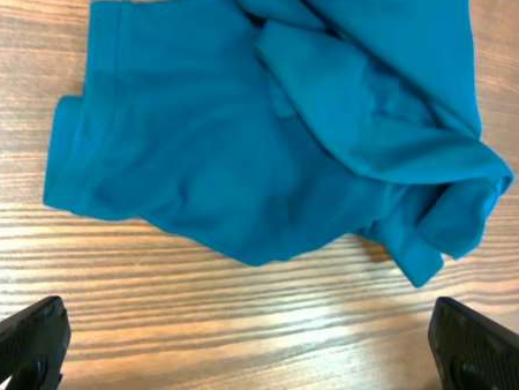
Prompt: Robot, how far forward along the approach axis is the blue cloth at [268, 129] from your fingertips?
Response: 213 millimetres.

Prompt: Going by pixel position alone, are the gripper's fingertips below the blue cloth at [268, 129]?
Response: Yes.

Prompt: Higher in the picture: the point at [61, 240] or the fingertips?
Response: The point at [61, 240].

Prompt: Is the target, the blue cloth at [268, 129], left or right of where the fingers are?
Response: Right.

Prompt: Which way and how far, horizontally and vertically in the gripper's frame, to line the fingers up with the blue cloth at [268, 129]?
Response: Right: 13 millimetres, then down: 20 millimetres.

